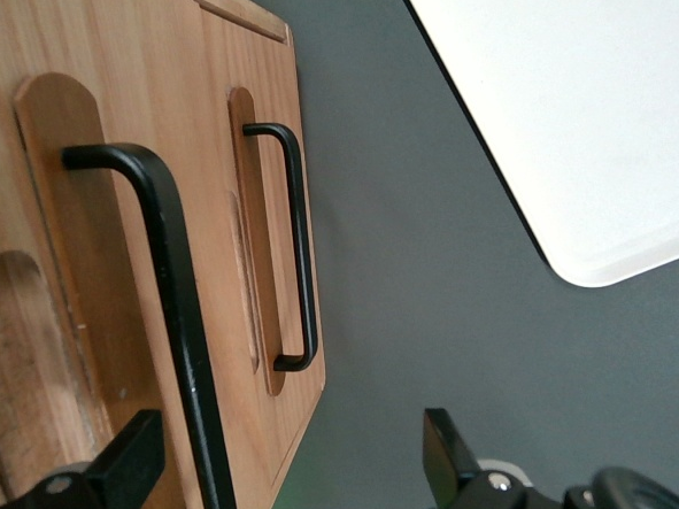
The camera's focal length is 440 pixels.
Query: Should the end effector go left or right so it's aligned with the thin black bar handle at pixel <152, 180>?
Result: Left
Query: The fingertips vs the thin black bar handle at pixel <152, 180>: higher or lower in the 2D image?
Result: Lower
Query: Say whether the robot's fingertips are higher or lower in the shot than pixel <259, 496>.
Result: Higher
